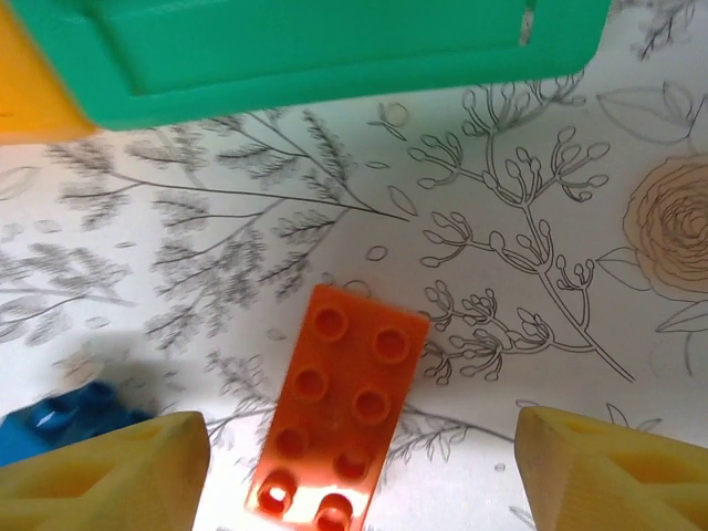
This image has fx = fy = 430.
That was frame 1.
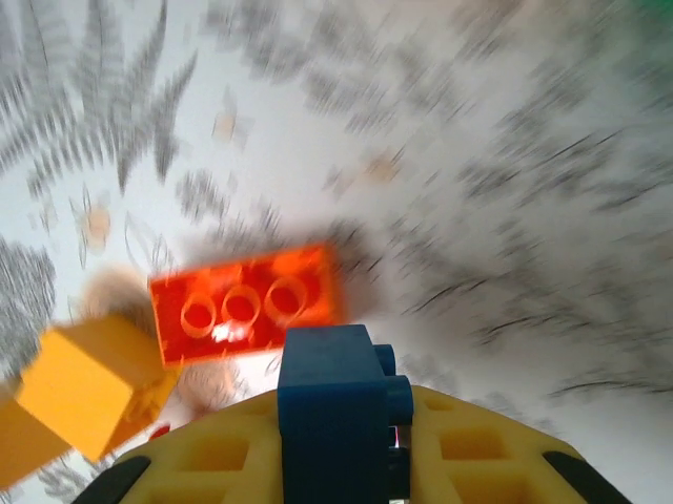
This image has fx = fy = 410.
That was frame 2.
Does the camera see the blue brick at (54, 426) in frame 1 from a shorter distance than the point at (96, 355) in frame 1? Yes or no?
Yes
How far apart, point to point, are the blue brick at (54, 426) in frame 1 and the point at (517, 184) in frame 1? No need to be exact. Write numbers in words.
One hundred forty-three millimetres
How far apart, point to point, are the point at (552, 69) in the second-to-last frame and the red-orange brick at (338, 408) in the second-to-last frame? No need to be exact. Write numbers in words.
Ninety-six millimetres
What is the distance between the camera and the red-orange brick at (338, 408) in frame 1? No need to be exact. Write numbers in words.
One hundred twelve millimetres
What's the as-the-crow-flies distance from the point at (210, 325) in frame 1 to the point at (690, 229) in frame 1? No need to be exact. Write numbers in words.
One hundred forty-two millimetres
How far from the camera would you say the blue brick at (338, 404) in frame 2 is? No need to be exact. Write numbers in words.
Seventy-one millimetres
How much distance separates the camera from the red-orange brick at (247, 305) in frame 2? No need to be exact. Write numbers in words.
One hundred thirty-six millimetres
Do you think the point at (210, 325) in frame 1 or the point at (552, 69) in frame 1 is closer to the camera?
The point at (552, 69) in frame 1
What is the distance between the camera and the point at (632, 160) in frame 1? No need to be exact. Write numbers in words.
One hundred nineteen millimetres
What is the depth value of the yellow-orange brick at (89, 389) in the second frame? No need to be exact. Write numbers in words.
One hundred thirty-eight millimetres
